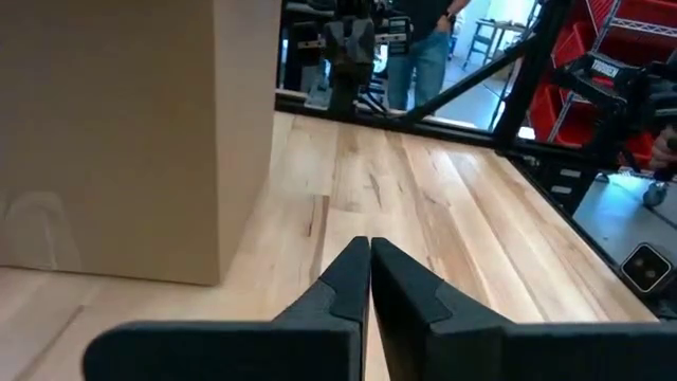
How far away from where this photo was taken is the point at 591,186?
0.768m

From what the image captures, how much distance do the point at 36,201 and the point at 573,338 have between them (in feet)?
1.049

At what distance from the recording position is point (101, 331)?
0.242 m

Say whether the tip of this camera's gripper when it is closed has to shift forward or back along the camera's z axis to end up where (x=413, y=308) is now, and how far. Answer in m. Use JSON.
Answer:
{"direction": "back", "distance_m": 0.046}

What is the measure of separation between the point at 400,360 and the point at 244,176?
0.918 ft

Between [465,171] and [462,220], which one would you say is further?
[465,171]

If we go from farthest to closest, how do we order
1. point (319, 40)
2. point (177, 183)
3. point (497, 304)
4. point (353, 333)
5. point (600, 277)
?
point (319, 40)
point (600, 277)
point (497, 304)
point (177, 183)
point (353, 333)

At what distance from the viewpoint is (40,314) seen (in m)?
0.246

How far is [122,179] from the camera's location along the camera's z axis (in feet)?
0.771

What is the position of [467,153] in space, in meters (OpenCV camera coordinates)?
(0.268, -0.085, 0.732)

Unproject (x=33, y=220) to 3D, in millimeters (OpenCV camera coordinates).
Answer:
(-229, 20, 251)

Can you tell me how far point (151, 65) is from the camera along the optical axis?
0.196 meters

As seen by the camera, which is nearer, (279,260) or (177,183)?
(177,183)

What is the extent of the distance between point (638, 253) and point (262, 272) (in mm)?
426

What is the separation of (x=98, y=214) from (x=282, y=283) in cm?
15.6

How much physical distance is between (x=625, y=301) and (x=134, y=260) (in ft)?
1.613

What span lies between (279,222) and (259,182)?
0.198 ft

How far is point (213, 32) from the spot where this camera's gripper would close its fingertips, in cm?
15.7

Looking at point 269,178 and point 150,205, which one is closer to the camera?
point 150,205

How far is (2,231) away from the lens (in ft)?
0.837

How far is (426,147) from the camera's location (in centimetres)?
71.8

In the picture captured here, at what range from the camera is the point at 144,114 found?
8.33 inches

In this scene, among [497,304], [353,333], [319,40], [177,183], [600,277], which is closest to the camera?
[353,333]

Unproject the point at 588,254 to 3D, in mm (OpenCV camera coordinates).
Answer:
(324, 80, 444)

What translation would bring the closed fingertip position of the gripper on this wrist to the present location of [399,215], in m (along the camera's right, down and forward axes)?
(0.067, 0.010, 0.347)

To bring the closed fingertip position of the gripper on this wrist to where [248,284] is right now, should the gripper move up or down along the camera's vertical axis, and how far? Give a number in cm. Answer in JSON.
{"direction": "down", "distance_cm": 6.2}

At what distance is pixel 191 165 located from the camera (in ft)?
0.760
